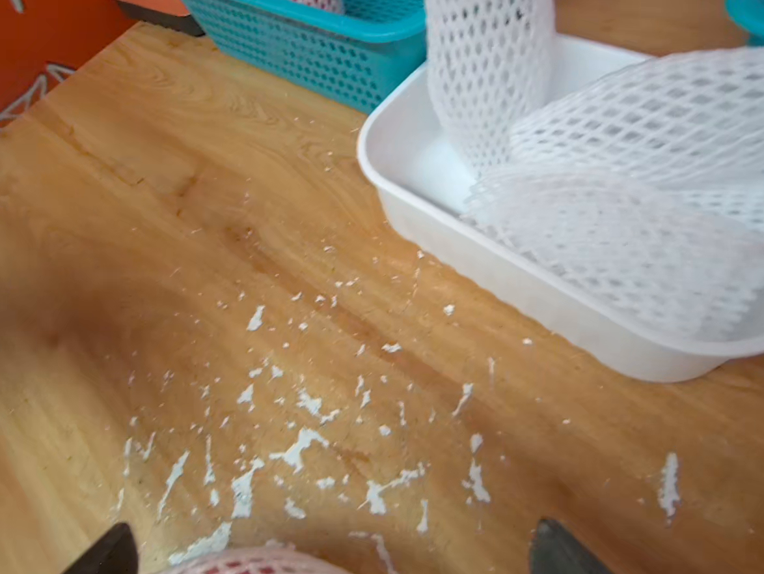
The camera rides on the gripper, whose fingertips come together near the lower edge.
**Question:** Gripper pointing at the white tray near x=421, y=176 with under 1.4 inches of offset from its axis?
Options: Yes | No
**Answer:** No

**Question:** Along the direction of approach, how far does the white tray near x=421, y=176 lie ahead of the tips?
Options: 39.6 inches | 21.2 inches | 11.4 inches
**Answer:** 11.4 inches

